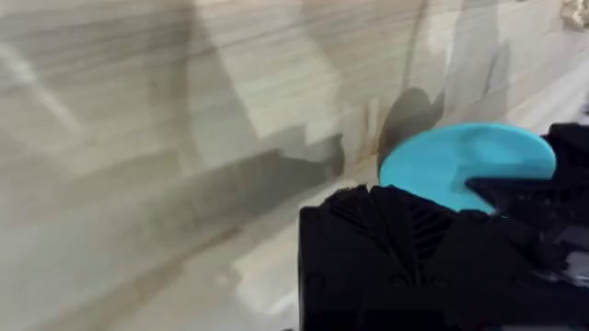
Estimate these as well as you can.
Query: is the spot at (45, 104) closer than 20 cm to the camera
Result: Yes.
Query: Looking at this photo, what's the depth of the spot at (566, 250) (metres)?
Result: Approximately 0.211 m.
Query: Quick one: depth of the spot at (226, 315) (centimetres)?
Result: Approximately 21.0 cm.
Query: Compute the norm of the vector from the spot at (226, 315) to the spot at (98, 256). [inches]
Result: Approximately 4.0 in.
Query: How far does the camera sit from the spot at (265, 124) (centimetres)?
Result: Approximately 16.2 cm.
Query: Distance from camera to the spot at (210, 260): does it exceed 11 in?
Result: No.
